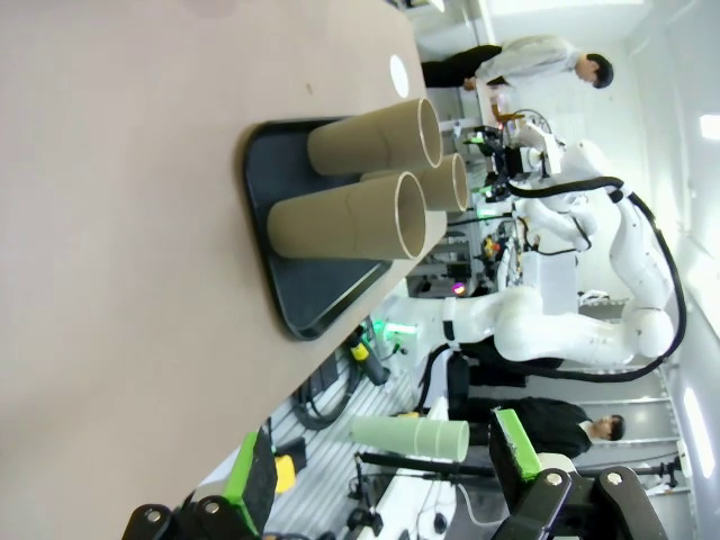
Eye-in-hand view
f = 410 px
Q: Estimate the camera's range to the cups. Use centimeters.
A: 38 centimetres
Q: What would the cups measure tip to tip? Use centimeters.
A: 17 centimetres
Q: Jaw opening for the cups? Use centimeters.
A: 7 centimetres
